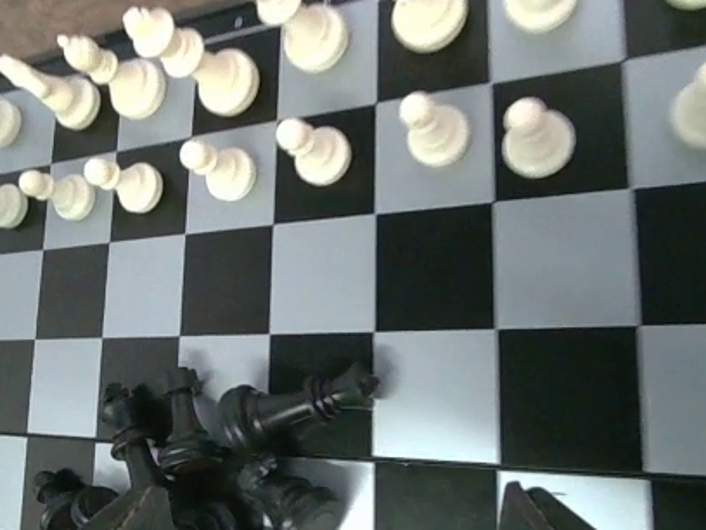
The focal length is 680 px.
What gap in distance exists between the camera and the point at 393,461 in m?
0.168

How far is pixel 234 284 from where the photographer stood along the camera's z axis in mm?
197

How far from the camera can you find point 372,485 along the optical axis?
0.554 feet

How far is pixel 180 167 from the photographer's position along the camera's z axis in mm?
213

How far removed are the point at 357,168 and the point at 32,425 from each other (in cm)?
14.0

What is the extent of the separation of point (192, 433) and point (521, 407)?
0.087 m

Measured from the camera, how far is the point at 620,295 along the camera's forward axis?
15.4 centimetres

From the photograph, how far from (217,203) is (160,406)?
6.3cm

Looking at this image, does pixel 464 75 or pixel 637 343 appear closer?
pixel 637 343

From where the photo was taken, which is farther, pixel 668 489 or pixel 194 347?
pixel 194 347

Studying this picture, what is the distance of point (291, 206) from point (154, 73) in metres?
0.069

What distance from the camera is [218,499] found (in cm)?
18.5

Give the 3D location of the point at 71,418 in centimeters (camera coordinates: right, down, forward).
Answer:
(-9.1, 5.0, 21.3)

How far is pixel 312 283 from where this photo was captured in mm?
186

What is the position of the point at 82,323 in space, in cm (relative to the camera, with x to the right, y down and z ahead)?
(-9.0, 1.9, 21.9)

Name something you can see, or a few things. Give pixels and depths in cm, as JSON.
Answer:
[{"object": "board", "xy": [571, 390], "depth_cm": 15.5}]

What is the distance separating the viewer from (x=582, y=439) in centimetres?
15.2
